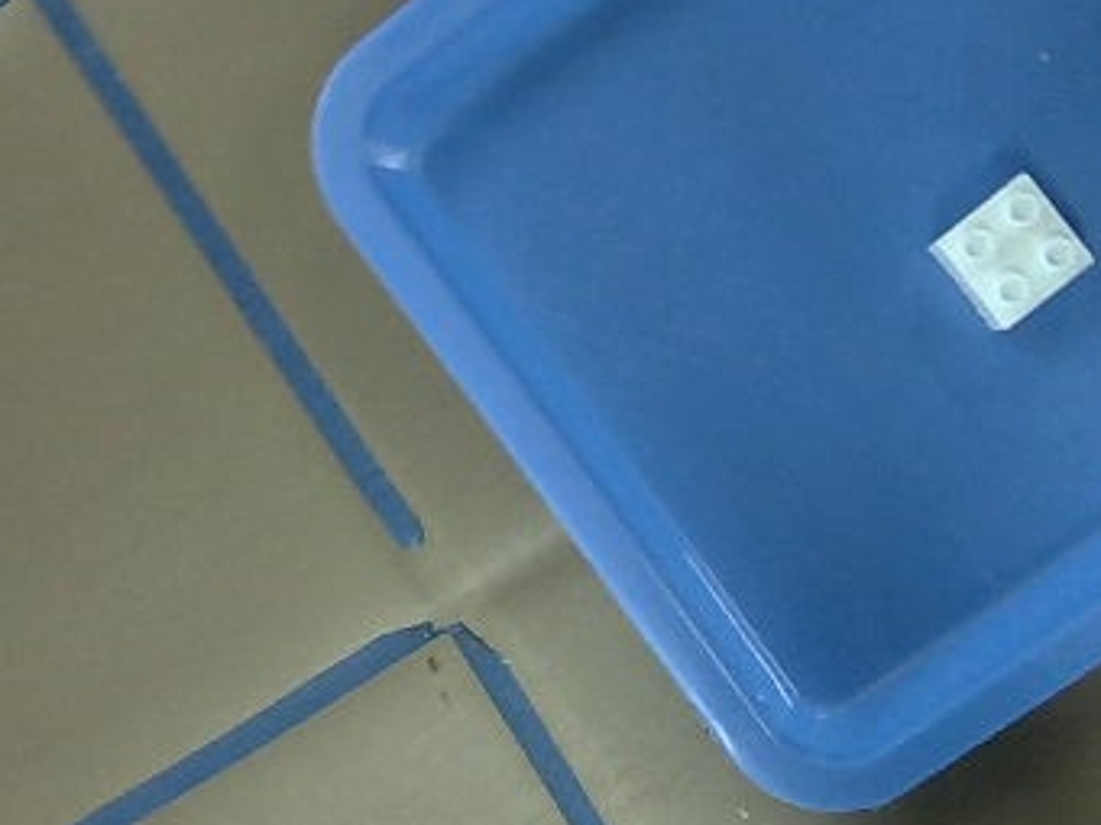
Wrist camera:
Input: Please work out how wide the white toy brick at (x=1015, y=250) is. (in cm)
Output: approximately 3.5cm
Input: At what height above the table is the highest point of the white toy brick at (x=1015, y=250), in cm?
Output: approximately 2.4cm
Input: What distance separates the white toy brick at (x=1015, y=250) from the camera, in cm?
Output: approximately 43.1cm
